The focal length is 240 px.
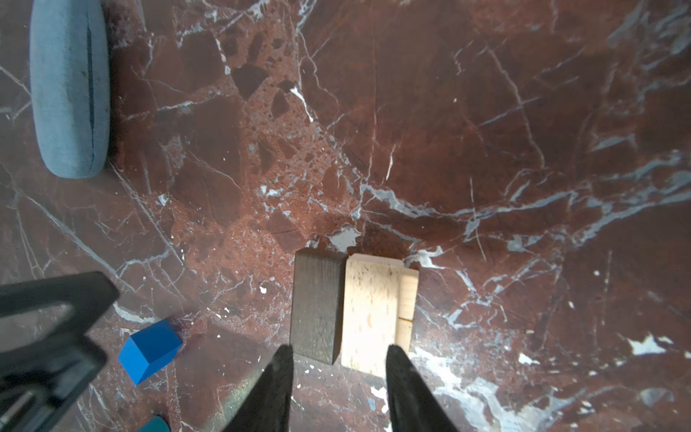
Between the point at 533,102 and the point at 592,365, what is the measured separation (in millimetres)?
129

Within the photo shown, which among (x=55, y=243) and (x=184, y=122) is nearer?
(x=184, y=122)

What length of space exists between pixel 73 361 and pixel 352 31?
0.628ft

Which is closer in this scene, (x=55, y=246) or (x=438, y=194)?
(x=438, y=194)

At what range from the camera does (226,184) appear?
7.64 inches

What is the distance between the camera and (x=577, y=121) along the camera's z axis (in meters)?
0.118

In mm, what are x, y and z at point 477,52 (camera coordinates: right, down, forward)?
(75, -83, 130)

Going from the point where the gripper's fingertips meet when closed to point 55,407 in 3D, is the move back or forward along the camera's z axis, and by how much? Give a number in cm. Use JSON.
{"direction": "back", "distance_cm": 2.0}

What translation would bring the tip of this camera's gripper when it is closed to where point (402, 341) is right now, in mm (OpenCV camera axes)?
(40, 17, 47)

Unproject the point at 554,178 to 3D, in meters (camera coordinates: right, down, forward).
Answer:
(0.111, -0.019, 0.123)

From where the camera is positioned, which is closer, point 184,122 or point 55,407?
point 55,407

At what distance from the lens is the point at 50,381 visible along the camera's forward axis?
7.2cm

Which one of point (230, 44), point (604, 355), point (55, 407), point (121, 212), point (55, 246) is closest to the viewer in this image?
point (55, 407)

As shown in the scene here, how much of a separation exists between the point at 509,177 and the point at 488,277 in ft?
0.172

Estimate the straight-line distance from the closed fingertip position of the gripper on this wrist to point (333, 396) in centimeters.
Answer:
10.9

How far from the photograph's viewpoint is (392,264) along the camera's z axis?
0.128 meters

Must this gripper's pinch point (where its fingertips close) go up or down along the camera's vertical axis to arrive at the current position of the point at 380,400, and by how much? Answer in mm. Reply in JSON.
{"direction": "down", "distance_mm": 65}

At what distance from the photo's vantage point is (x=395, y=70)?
5.70 inches

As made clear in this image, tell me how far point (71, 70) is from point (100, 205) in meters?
0.117

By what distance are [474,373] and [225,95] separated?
245 millimetres

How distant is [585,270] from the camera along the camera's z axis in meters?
0.122

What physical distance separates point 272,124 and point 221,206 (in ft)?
0.248

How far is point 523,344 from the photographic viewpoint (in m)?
0.133

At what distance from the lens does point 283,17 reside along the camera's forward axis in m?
0.166

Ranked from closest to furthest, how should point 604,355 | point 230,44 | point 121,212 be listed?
1. point 604,355
2. point 230,44
3. point 121,212

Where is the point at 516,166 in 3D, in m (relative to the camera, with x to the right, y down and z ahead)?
(0.095, -0.025, 0.128)

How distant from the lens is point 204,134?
7.78 inches
